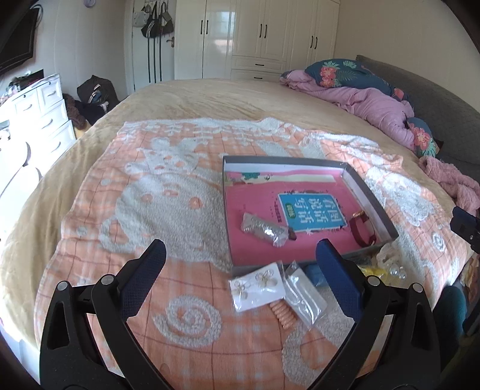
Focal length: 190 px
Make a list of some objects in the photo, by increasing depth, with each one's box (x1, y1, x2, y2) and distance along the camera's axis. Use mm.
clear plastic packet: [229, 262, 285, 312]; 173 mm
clear plastic packet: [284, 262, 327, 330]; 177 mm
bubble wrapped item: [241, 213, 289, 247]; 248 mm
dark red strap: [349, 211, 376, 248]; 294 mm
orange white blanket: [35, 118, 468, 390]; 346 mm
pink floral duvet: [280, 70, 415, 151]; 828 mm
white drawer cabinet: [232, 56, 286, 74]; 2140 mm
white drawer cabinet: [231, 70, 281, 82]; 2247 mm

